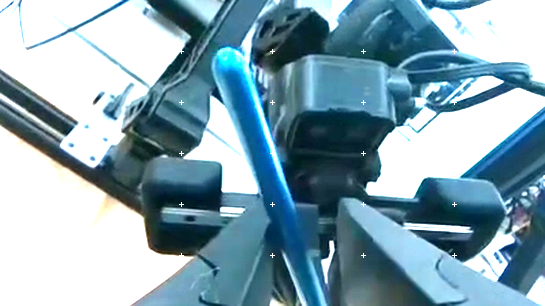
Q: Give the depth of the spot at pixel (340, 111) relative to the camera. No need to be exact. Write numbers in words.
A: Two hundred one millimetres
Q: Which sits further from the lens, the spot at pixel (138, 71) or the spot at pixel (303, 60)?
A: The spot at pixel (138, 71)
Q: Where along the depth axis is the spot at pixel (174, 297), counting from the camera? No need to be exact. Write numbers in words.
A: Sixty-one millimetres
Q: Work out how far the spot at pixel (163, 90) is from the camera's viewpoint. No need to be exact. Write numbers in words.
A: Four hundred ninety-six millimetres
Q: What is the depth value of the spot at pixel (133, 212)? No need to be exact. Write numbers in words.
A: Five hundred seventy-five millimetres
